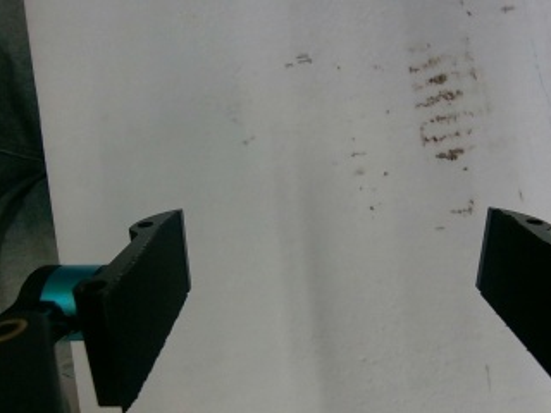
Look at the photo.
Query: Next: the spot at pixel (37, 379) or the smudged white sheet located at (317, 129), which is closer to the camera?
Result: The spot at pixel (37, 379)
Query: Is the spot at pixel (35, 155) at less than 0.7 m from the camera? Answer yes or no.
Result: Yes
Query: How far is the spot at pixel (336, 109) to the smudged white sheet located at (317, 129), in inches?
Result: Approx. 0.7 in
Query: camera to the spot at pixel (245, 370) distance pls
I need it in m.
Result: Approx. 0.221 m
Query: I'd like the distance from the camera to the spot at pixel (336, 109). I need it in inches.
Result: Approx. 8.8 in
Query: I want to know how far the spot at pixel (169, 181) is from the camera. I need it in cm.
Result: Approx. 22.8 cm
